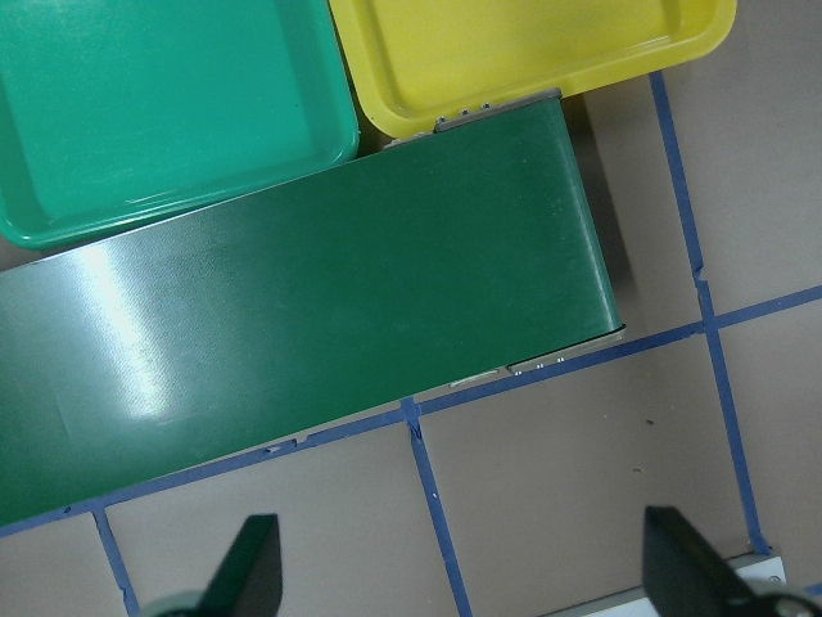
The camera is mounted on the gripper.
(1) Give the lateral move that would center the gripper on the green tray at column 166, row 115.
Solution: Roughly 185 mm left.
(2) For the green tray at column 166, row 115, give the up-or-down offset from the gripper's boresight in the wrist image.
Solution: Roughly 163 mm up.
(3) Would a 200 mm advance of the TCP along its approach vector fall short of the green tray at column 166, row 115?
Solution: yep
